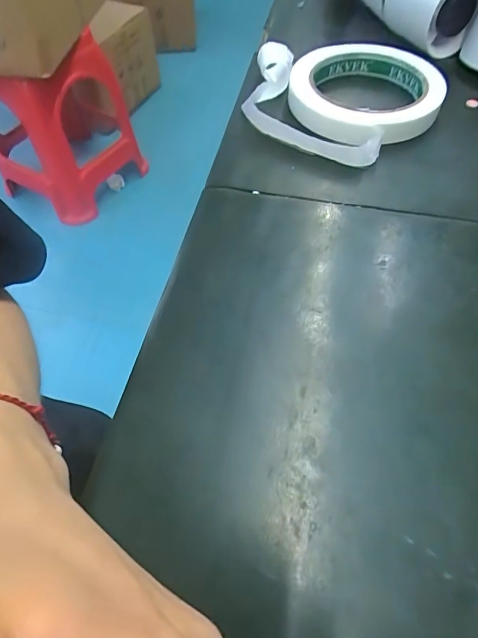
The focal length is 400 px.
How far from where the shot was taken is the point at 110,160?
1.375 metres

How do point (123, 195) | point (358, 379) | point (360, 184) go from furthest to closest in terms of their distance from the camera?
1. point (123, 195)
2. point (360, 184)
3. point (358, 379)

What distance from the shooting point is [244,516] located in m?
0.151

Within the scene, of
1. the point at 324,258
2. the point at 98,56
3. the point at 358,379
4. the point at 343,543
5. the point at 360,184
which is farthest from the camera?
the point at 98,56

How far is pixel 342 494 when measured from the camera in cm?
15.4

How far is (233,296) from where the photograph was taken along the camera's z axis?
203 mm

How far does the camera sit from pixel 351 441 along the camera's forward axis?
164 mm

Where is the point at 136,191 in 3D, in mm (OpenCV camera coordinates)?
(-340, -423, 1345)

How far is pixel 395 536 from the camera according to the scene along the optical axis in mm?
145

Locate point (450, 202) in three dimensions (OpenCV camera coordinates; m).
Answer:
(0.123, -0.068, 0.236)

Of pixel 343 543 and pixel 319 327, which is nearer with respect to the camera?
pixel 343 543

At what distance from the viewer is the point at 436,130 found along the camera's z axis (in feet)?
0.887

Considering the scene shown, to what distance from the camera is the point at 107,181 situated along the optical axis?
1.265 metres

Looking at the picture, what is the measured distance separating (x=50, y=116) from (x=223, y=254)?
1.057 metres

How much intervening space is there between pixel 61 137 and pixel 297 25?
2.831 ft

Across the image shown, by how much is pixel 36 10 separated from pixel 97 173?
61.3 centimetres

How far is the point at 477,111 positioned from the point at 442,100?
0.120 feet

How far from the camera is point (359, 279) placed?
0.666ft

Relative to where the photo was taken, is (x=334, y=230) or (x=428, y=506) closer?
(x=428, y=506)

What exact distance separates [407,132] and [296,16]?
0.228 metres

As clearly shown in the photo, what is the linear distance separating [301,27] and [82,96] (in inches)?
45.98

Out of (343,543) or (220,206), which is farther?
(220,206)

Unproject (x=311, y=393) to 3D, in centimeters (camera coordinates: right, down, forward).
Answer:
(3.1, 3.2, 17.5)
